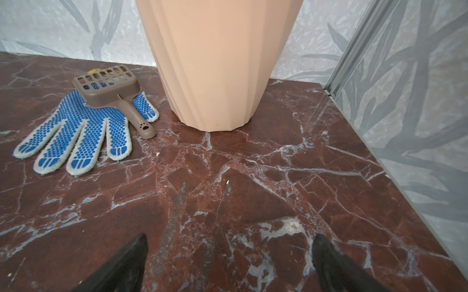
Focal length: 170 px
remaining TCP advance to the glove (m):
0.17
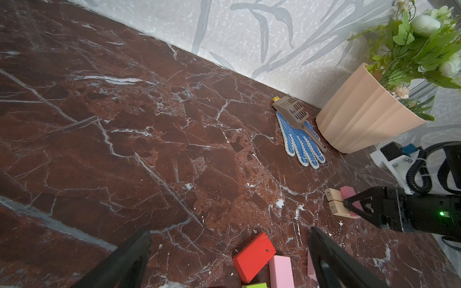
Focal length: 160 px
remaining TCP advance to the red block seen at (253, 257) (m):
0.07
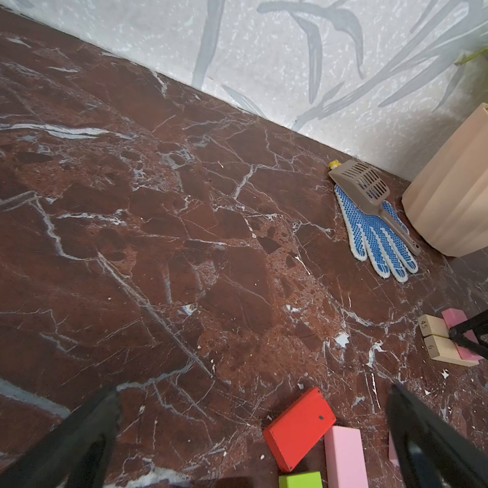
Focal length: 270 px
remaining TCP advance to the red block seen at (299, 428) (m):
0.07
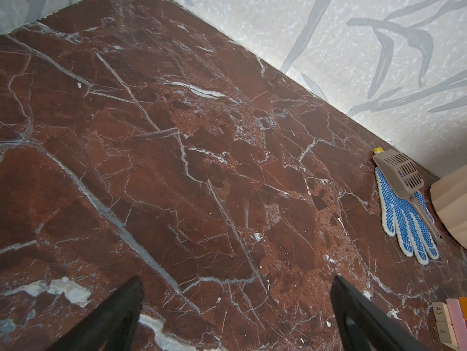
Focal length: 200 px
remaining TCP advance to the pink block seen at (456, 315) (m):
0.10
